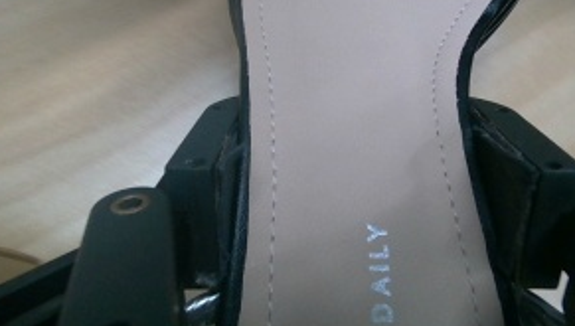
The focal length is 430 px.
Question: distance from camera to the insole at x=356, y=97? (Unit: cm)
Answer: Approximately 8.9 cm.

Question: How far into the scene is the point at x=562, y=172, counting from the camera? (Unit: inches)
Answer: Approximately 2.7 in.

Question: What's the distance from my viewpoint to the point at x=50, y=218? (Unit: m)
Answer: Approximately 0.144 m.

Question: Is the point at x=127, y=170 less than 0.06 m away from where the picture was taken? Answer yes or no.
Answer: No.

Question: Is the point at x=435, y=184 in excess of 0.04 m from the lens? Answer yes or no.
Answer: Yes.

